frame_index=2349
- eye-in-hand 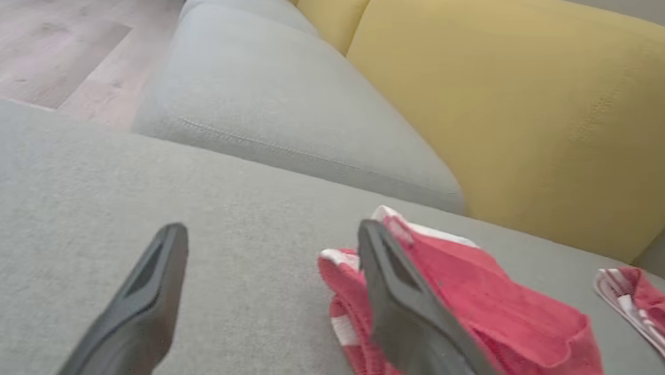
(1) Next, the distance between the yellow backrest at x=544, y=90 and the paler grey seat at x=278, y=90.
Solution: Looks like 431 mm.
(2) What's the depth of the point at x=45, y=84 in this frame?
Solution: About 1214 mm from the camera.
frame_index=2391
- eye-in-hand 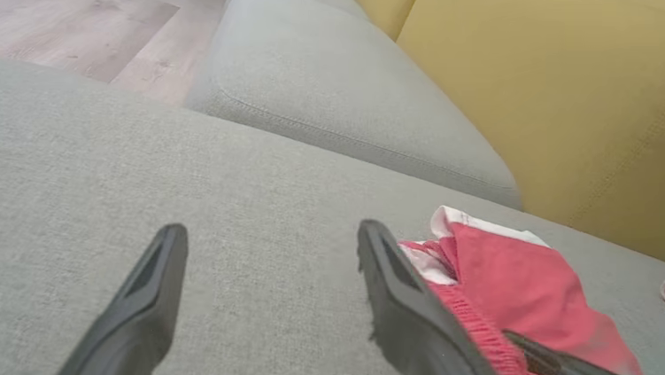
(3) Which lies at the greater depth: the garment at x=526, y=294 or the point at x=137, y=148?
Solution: The point at x=137, y=148.
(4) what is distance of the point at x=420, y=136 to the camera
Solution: Its depth is about 702 mm.
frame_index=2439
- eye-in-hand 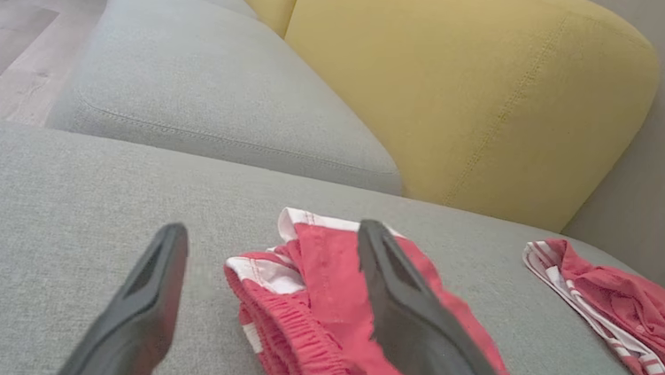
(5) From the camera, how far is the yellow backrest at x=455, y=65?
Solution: Its depth is about 776 mm.
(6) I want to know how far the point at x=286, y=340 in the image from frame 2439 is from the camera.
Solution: It's 194 mm away.
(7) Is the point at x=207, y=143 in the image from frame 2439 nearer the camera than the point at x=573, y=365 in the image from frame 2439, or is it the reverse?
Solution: Closer: the point at x=573, y=365 in the image from frame 2439
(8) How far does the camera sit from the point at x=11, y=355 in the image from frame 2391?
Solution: The depth is 159 mm.
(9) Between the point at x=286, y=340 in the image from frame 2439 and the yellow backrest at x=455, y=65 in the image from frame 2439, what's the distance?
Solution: Estimated: 683 mm.
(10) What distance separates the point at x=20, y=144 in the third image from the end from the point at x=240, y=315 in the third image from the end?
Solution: ~235 mm
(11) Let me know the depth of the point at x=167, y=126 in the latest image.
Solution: Maybe 556 mm.
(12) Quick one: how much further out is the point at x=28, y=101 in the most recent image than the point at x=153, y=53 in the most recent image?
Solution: 410 mm more distance.
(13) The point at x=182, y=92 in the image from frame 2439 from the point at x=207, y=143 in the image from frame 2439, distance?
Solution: Close to 96 mm.
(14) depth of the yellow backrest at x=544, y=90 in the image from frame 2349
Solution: It's roughly 750 mm from the lens.
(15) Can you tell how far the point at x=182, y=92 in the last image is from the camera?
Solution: 611 mm, roughly.
